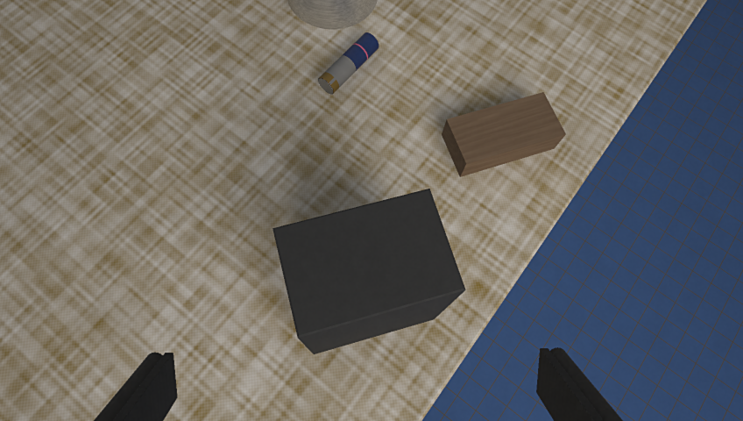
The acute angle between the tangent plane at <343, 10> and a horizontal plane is 86 degrees.
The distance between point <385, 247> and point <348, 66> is 17 centimeters.
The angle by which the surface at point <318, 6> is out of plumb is 4 degrees.
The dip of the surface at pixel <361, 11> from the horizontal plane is 85 degrees.
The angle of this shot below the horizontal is 69 degrees.
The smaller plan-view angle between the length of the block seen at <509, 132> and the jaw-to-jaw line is 18 degrees.
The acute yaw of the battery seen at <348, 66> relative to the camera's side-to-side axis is 51 degrees.
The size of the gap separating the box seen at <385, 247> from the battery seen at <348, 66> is 11 centimeters.
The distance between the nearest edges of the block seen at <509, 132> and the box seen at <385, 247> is 6 centimeters.
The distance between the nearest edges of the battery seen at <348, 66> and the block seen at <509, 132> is 7 centimeters.
